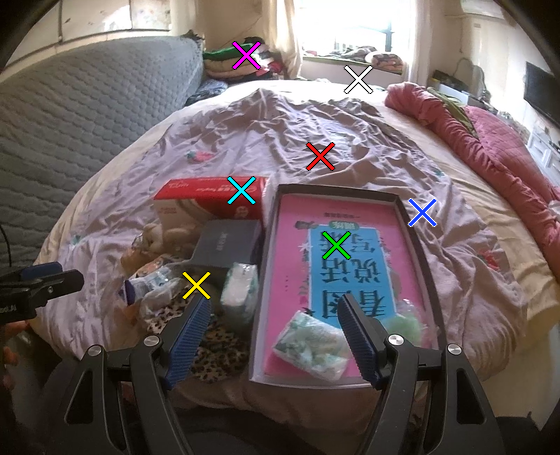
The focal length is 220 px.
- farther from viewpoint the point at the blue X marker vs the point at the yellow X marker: The point at the blue X marker.
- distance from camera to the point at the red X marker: 49.0 centimeters.
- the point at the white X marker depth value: 210.6 centimeters.
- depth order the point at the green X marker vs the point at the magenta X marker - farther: The point at the magenta X marker.
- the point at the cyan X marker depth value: 28.1 centimeters.
